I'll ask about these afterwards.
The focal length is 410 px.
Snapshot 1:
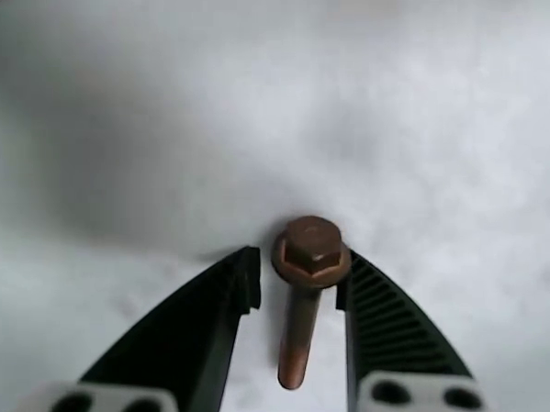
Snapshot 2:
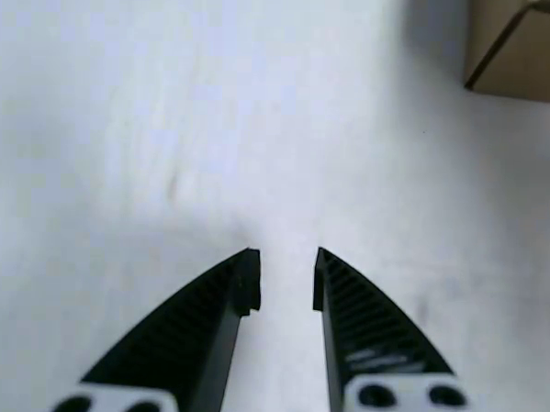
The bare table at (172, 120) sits 18.2 cm from the camera.
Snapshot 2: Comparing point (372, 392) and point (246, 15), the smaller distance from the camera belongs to point (372, 392).
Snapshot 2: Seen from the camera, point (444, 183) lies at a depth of 16.9 cm.
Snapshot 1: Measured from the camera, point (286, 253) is 11.6 cm away.
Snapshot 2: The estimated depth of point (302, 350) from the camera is 15.1 cm.
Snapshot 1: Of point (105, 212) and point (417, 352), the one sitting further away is point (105, 212).
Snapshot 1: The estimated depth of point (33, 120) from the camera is 11.2 cm.
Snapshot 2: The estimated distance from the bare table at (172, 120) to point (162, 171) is 2.4 cm.
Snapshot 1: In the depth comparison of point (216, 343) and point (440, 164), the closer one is point (216, 343).
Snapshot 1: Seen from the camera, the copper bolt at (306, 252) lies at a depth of 11.1 cm.
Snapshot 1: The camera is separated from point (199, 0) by 9.5 cm.
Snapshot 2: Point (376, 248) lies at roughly 16.1 cm from the camera.
